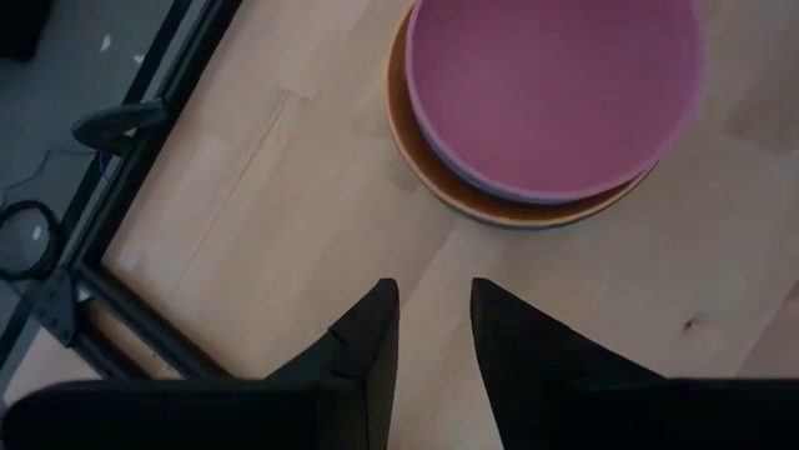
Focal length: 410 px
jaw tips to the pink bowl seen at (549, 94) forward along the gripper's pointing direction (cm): 13.4
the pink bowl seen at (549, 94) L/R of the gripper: right
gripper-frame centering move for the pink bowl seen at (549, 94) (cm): right by 6.9 and up by 4.9
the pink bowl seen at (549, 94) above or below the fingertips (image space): above
